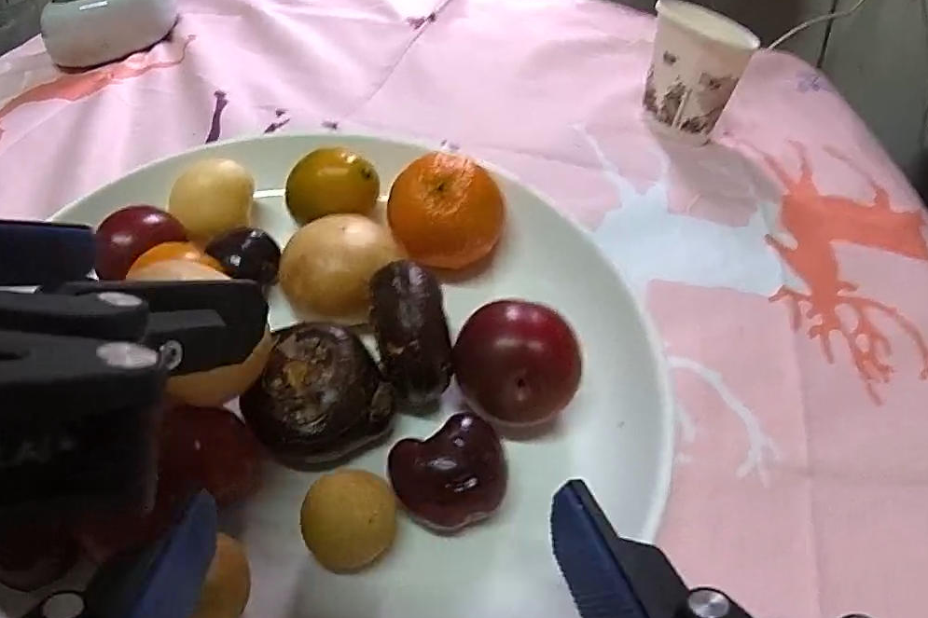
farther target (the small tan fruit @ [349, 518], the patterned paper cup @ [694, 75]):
The patterned paper cup
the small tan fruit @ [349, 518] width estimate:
2.7 centimetres
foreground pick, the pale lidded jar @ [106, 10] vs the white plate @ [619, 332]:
The white plate
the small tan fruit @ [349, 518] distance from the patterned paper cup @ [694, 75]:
32.6 centimetres
